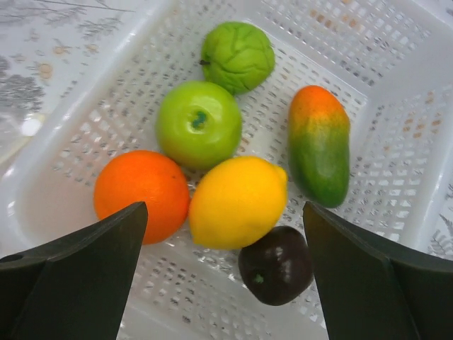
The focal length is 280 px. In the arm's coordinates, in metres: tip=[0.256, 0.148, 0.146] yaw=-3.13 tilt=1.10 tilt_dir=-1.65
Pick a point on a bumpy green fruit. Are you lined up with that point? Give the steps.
Bumpy green fruit: pixel (237, 57)
Spot straight below the gripper: (213, 215)
Error right in the picture ≈ 0.023 m
Error up in the picture ≈ 0.140 m
Picture right, in the arm's axes = (cos(yaw), sin(yaw)) = (cos(-3.13), sin(-3.13)) = (-1.000, -0.012)
Picture up, in the arm's axes = (-sin(yaw), cos(yaw)) = (0.012, -1.000)
Move = error right × picture right + error up × picture up = 0.023 × (-1.000, -0.012) + 0.140 × (0.012, -1.000) = (-0.021, -0.140) m
Goal = tip + move = (0.256, 0.148) + (-0.021, -0.140) = (0.235, 0.008) m
Length of the move = √((-0.021)² + (-0.140)²) = 0.142 m
Lined up (within 0.02 m)? 0.142 ≥ 0.02, so no
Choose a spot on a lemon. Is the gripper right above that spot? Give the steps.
Lemon: pixel (237, 202)
Spot straight below the gripper: (213, 215)
Error right in the picture ≈ 0.016 m
Error up in the picture ≈ 0.008 m
Picture right, in the arm's axes = (cos(yaw), sin(yaw)) = (cos(-3.13), sin(-3.13)) = (-1.000, -0.012)
Picture up, in the arm's axes = (-sin(yaw), cos(yaw)) = (0.012, -1.000)
Move = error right × picture right + error up × picture up = 0.016 × (-1.000, -0.012) + 0.008 × (0.012, -1.000) = (-0.016, -0.008) m
Goal = tip + move = (0.256, 0.148) + (-0.016, -0.008) = (0.240, 0.140) m
Length of the move = √((-0.016)² + (-0.008)²) = 0.018 m
Lined up (within 0.02 m)? 0.018 < 0.02, so yes
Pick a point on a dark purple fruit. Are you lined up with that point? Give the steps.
Dark purple fruit: pixel (276, 264)
Spot straight below the gripper: (213, 215)
Error right in the picture ≈ 0.053 m
Error up in the picture ≈ -0.037 m
Picture right, in the arm's axes = (cos(yaw), sin(yaw)) = (cos(-3.13), sin(-3.13)) = (-1.000, -0.012)
Picture up, in the arm's axes = (-sin(yaw), cos(yaw)) = (0.012, -1.000)
Move = error right × picture right + error up × picture up = 0.053 × (-1.000, -0.012) + (-0.037) × (0.012, -1.000) = (-0.053, 0.036) m
Goal = tip + move = (0.256, 0.148) + (-0.053, 0.036) = (0.203, 0.184) m
Length of the move = √((-0.053)² + 0.036²) = 0.064 m
Lined up (within 0.02 m)? 0.064 ≥ 0.02, so no
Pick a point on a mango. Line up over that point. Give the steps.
Mango: pixel (318, 145)
Spot straight below the gripper: (213, 215)
Error right in the picture ≈ 0.096 m
Error up in the picture ≈ 0.063 m
Picture right, in the arm's axes = (cos(yaw), sin(yaw)) = (cos(-3.13), sin(-3.13)) = (-1.000, -0.012)
Picture up, in the arm's axes = (-sin(yaw), cos(yaw)) = (0.012, -1.000)
Move = error right × picture right + error up × picture up = 0.096 × (-1.000, -0.012) + 0.063 × (0.012, -1.000) = (-0.095, -0.064) m
Goal = tip + move = (0.256, 0.148) + (-0.095, -0.064) = (0.161, 0.084) m
Length of the move = √((-0.095)² + (-0.064)²) = 0.115 m
Lined up to begin with (within 0.02 m)? 0.115 ≥ 0.02, so no
